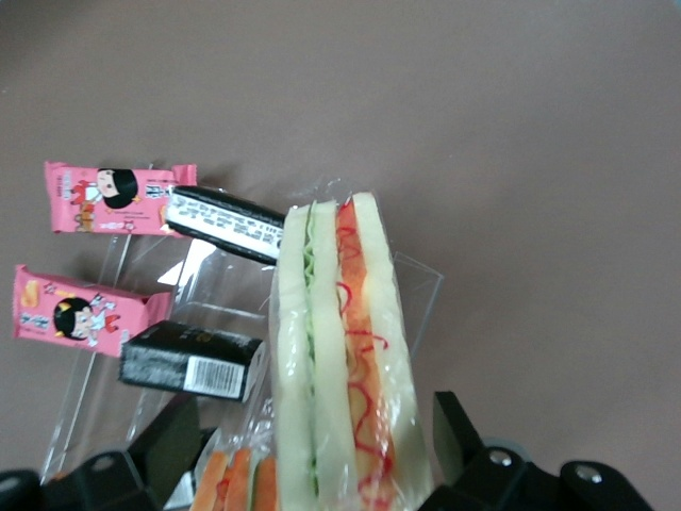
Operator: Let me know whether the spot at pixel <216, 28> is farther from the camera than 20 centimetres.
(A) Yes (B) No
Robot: (A) Yes
